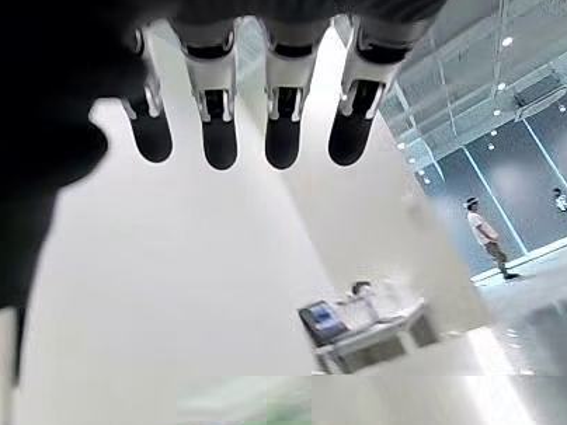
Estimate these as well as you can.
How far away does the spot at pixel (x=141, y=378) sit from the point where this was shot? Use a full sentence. The camera sees the spot at pixel (x=141, y=378) at a depth of 70.5 centimeters.
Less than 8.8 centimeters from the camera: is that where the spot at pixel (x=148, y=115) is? no
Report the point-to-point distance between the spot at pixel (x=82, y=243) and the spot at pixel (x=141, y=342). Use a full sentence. The spot at pixel (x=82, y=243) and the spot at pixel (x=141, y=342) are 20.3 centimeters apart.
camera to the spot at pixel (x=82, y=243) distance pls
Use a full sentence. The picture puts the spot at pixel (x=82, y=243) at a depth of 74.8 centimeters.
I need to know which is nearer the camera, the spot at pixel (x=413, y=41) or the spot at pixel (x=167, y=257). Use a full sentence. Between the spot at pixel (x=413, y=41) and the spot at pixel (x=167, y=257), the one closer to the camera is the spot at pixel (x=413, y=41).
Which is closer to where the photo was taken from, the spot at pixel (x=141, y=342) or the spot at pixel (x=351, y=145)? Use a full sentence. The nearer to the camera, of the spot at pixel (x=141, y=342) and the spot at pixel (x=351, y=145), is the spot at pixel (x=351, y=145).
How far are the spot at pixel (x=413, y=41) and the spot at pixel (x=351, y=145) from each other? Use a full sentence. The estimated distance from the spot at pixel (x=351, y=145) to the spot at pixel (x=413, y=41) is 7.3 centimeters.
